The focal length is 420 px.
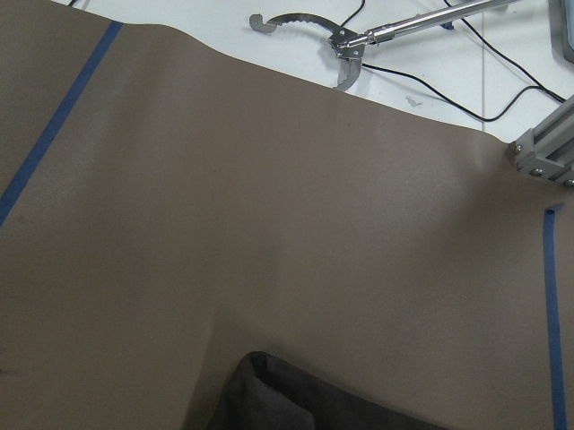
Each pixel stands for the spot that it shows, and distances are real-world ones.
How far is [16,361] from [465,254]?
312mm

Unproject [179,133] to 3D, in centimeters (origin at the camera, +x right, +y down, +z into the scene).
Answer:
(-8.3, -6.5, 32.3)

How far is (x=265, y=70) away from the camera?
36.7 cm

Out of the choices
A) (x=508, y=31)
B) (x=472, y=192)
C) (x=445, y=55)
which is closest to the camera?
(x=472, y=192)

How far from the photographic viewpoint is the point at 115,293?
0.869 feet

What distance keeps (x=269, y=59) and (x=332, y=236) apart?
297 millimetres

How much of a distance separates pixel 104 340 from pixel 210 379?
6.8 centimetres

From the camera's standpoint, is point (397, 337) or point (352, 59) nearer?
point (397, 337)

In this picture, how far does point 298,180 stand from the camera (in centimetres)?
32.6

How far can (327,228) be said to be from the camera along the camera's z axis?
31.3cm

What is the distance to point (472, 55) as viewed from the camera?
0.59 m

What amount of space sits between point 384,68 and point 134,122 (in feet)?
1.16

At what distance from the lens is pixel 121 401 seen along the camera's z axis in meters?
0.24

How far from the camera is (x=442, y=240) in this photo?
0.33 metres

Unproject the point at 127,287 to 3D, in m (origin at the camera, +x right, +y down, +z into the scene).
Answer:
(-0.102, 0.045, 0.268)

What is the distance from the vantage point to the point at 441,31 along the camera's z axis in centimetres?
60.2

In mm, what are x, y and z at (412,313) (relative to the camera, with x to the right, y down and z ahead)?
(89, 68, 297)

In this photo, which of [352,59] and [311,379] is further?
[352,59]

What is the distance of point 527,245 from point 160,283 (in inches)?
11.31

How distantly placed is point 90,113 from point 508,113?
0.51m

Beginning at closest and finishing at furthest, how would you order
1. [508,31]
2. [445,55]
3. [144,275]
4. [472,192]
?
1. [144,275]
2. [472,192]
3. [445,55]
4. [508,31]

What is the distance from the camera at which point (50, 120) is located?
308mm

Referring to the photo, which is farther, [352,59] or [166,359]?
[352,59]
